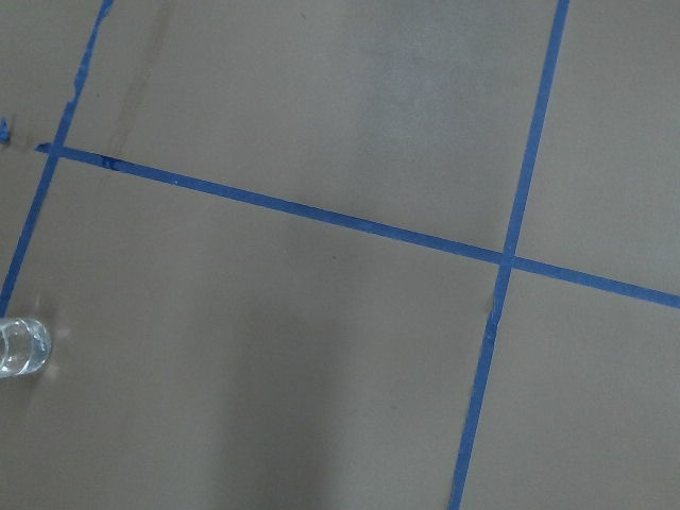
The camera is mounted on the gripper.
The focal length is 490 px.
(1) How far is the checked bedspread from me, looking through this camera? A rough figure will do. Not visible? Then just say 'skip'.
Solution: skip
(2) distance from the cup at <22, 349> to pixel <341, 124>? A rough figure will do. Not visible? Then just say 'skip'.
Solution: 32 centimetres
